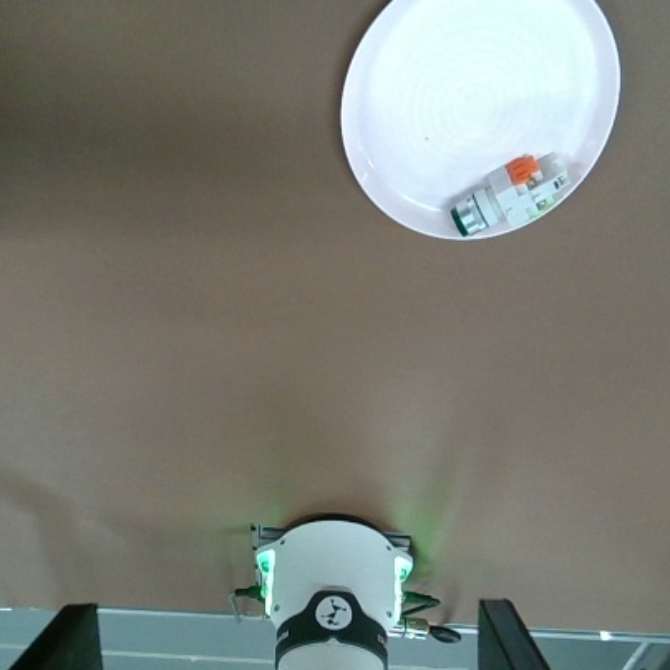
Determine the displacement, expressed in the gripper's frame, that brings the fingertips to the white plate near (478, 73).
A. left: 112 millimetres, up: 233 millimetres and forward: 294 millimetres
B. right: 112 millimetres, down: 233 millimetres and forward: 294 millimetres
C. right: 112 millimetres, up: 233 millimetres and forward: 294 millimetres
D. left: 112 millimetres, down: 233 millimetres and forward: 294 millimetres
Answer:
C. right: 112 millimetres, up: 233 millimetres and forward: 294 millimetres
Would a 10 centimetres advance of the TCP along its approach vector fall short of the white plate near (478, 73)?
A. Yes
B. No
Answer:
A. Yes
